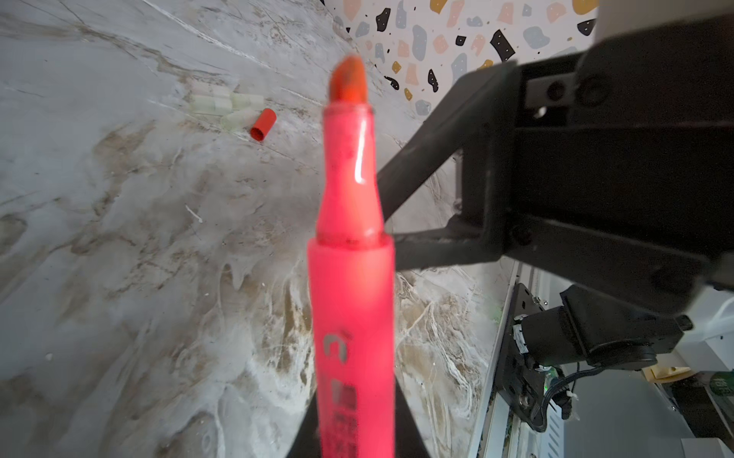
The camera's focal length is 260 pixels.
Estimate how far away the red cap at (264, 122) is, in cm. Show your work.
True span ≈ 3.8 cm
Edge pixels: (254, 139), (272, 110)
Span in the image = √((272 - 254)² + (139 - 110)²) = 34 px
Distance = focal length · true span / span in the image = 260 · 3.8 / 34 = 29.1 cm
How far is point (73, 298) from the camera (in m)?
0.150
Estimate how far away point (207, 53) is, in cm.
30.2
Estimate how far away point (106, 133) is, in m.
0.202
